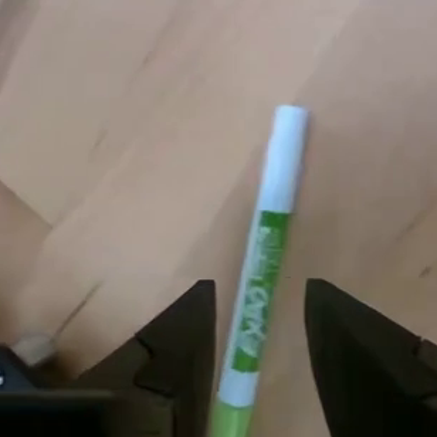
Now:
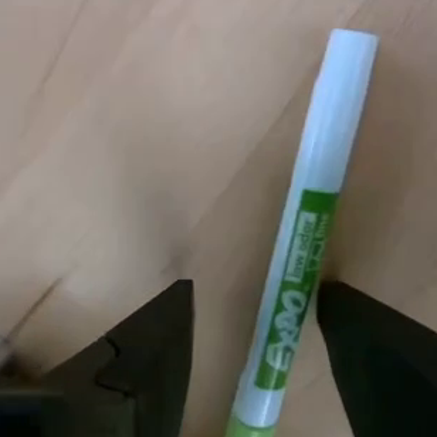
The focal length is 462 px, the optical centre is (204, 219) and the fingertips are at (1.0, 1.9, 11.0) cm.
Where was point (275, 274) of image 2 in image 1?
[245, 275]
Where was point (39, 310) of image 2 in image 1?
[77, 315]
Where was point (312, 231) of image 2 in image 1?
[269, 241]
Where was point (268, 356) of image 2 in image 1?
[241, 342]
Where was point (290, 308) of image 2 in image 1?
[255, 301]
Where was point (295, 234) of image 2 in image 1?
[257, 243]
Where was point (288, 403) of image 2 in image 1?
[265, 388]
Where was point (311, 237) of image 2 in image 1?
[268, 245]
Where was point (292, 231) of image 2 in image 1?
[255, 242]
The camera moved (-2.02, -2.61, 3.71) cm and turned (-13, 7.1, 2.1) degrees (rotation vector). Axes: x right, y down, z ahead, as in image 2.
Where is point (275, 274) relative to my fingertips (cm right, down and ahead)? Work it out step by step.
Same point in image 1: (245, 275)
Lens distortion: small
Without the rotation = (245, 275) rotated by (13, -7.1, -2.1) degrees = (187, 169)
Disparity in y = 169 - 274 = -105 px
Pixels from centre = 169 - 219 = -50 px
Depth = (focal length · move down - pixels from centre · move ahead) / disparity = (462 · (-2.61) - (-50) · 3.71) / (-105) = (-1205.82 - (-185.5)) / (-105) = -1020.32 / (-105) = 9.7 cm
Right of the camera = (x - centre x) · depth / focal length = (275 - 204) · 9.7 / 462 = 1.5 cm
Down from the camera = (y - centre y) · depth / focal length = (274 - 219) · 9.7 / 462 = 1.2 cm
Offset = (right, down, depth) - fingertips = (1.5, 1.2, 9.7) - (1.0, 1.9, 11.0) = (0.5, -0.7, -1.3) cm
Between the fingers? maybe
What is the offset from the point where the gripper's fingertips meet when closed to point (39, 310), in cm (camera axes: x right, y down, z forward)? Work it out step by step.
Same point in image 1: (77, 315)
Lens distortion: small
Without the rotation = (77, 315) rotated by (13, -7.1, -2.1) degrees = (18, 216)
Disparity in y = 216 - 310 = -94 px
Pixels from centre = 216 - 219 = -3 px
Depth = (focal length · move down - pixels from centre · move ahead) / disparity = (462 · (-2.61) - (-3) · 3.71) / (-94) = (-1205.82 - (-11.13)) / (-94) = -1194.69 / (-94) = 12.7 cm
Right of the camera = (x - centre x) · depth / focal length = (39 - 204) · 12.7 / 462 = -4.5 cm
Down from the camera = (y - centre y) · depth / focal length = (310 - 219) · 12.7 / 462 = 2.5 cm
Offset = (right, down, depth) - fingertips = (-4.5, 2.5, 12.7) - (1.0, 1.9, 11.0) = (-5.5, 0.6, 1.7) cm
Between the fingers? no
